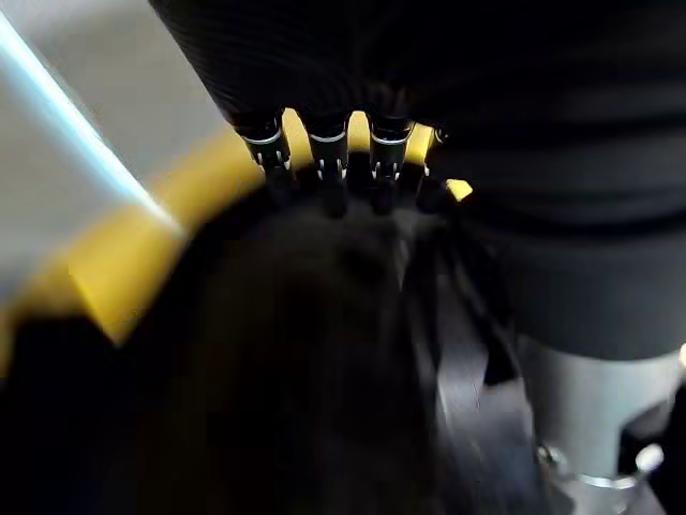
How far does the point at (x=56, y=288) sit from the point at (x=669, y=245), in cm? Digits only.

29.0

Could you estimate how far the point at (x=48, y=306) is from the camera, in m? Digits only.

0.211

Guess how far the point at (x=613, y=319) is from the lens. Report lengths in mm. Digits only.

80

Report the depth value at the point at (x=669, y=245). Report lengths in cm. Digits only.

6.2

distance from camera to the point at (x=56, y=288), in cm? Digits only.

21.4

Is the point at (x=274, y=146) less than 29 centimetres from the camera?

Yes

